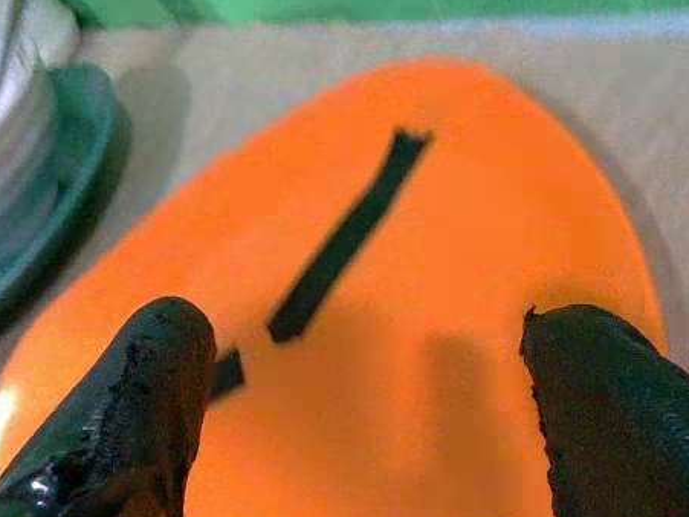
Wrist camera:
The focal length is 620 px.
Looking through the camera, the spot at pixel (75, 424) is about 6.6 cm away.
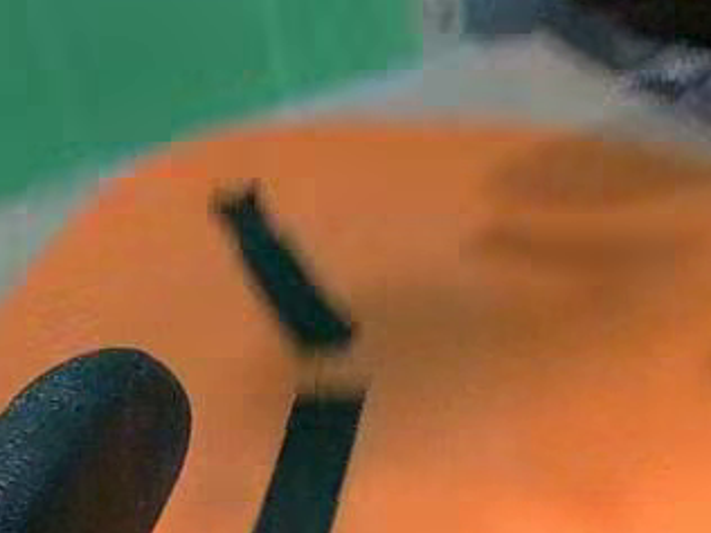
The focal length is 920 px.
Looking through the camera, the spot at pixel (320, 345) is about 24.5 cm away.
